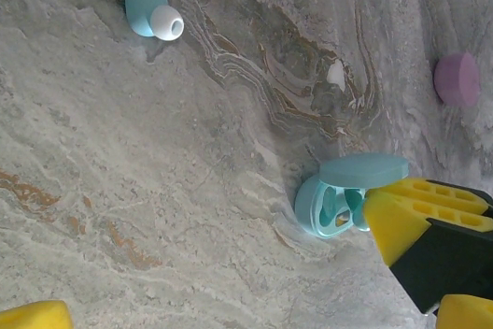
If the image gets a direction arrow showing which way the gripper must move to reach the pink pod, does it point right or left? right
With a left-right mirroring error, which side of the gripper would the pink pod show up on in the camera image, left or right? left
Suppose a robot must pull the case at column 335, row 202, not push it, so it lines up with the image centre. Which side of the case at column 335, row 202 should the gripper hold, right or left? left
